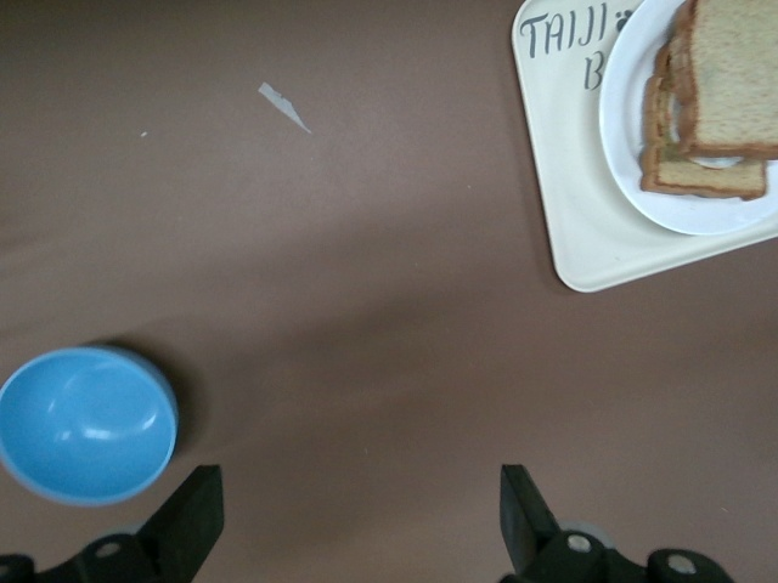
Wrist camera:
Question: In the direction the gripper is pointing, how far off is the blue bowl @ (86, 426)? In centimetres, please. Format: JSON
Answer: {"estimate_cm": 24.4}

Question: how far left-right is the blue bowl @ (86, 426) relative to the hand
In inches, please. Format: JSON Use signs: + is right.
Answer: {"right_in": -10.3}

